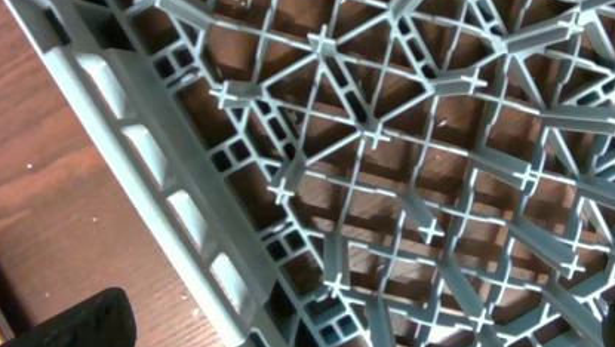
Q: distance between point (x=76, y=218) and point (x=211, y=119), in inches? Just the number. 4.5
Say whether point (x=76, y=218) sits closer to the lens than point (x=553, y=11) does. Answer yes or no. No
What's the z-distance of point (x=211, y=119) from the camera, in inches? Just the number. 12.4
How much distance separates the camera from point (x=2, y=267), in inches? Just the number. 13.6
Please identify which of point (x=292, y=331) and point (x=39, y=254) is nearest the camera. point (x=292, y=331)
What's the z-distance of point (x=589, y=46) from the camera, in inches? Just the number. 11.3
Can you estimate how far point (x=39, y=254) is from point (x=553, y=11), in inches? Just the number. 14.7
